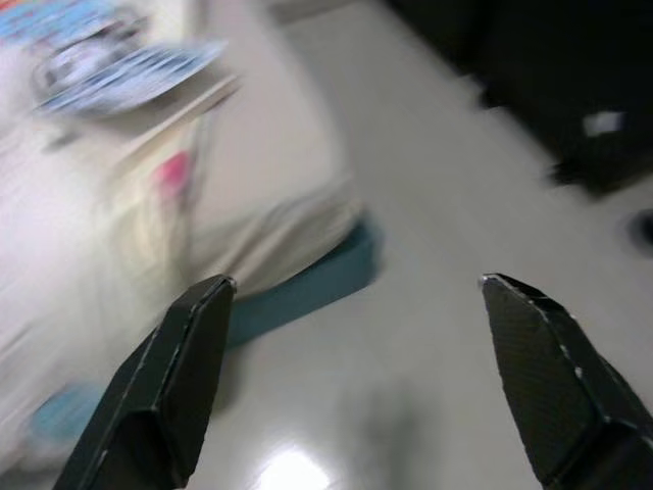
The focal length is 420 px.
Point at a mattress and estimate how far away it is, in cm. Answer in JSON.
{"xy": [275, 201], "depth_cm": 49.0}
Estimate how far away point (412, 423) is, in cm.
73.2
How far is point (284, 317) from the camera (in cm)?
79.1
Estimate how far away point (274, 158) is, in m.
0.51
